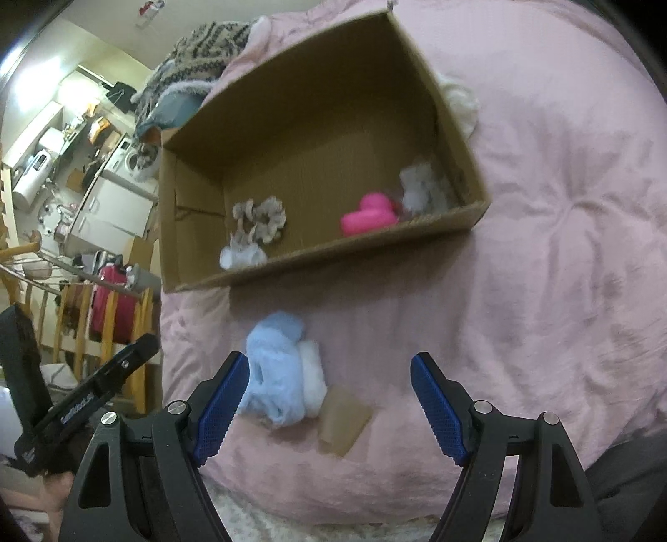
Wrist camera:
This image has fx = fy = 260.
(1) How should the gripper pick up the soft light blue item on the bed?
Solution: Close the fingers gently around its middle and lift slowly, since it looks soft and can squash.
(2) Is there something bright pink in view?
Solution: Yes, there is.
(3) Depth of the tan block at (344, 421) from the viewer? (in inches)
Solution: That's 6.7 inches.
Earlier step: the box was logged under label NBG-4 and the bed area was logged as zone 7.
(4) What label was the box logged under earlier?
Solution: The box was logged under label NBG-4.
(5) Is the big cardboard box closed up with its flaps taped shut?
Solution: No, the box is open and you can see inside it.
